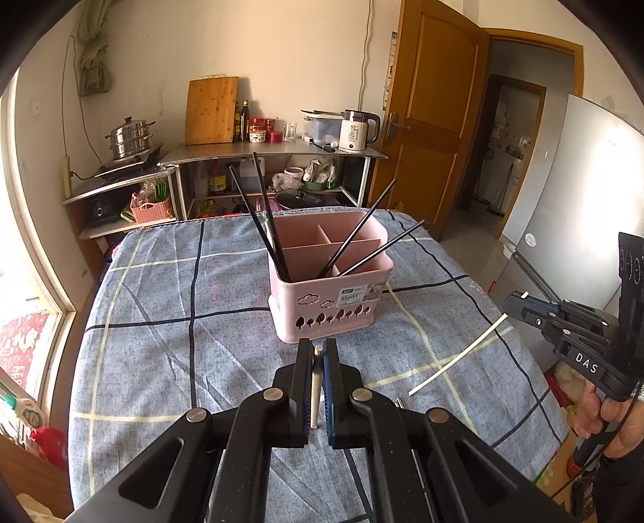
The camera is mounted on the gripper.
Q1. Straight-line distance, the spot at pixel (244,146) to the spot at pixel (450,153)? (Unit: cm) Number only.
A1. 139

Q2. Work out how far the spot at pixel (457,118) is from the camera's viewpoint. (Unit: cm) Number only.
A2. 123

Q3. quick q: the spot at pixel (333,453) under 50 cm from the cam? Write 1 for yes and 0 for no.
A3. 1

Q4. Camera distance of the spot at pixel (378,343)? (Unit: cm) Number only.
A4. 34

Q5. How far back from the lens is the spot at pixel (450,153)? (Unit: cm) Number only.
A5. 142

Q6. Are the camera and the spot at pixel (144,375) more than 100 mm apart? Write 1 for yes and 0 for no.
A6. 1

